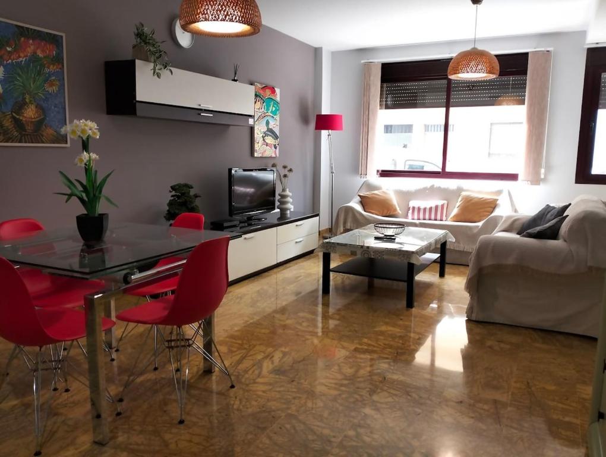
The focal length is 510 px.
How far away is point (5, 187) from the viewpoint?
336 centimetres

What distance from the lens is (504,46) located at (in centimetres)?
641

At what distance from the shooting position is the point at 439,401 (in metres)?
2.62

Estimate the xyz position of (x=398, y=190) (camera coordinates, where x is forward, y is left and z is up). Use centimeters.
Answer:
(675, -127, 50)

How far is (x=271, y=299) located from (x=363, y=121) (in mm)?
3723

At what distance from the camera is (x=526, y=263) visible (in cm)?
364

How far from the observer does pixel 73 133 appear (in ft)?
8.42

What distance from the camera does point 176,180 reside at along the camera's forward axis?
4.78 meters

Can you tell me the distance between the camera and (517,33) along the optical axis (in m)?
6.17

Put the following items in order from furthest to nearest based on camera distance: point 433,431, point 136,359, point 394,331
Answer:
point 394,331, point 136,359, point 433,431

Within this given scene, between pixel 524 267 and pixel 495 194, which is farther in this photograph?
pixel 495 194

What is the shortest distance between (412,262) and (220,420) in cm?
218

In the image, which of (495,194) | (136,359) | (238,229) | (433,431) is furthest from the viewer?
(495,194)

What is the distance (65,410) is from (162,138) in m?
2.69

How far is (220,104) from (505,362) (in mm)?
3218

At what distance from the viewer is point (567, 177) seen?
624 centimetres

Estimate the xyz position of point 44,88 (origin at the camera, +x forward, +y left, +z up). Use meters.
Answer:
(3.53, 1.79, 0.97)

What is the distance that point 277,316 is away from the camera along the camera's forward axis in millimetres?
3939

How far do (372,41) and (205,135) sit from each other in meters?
2.94

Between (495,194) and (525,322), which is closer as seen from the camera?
(525,322)

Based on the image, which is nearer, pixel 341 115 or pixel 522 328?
pixel 522 328

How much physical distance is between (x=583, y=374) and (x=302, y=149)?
187 inches

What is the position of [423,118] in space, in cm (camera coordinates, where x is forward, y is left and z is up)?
(711, -169, 154)
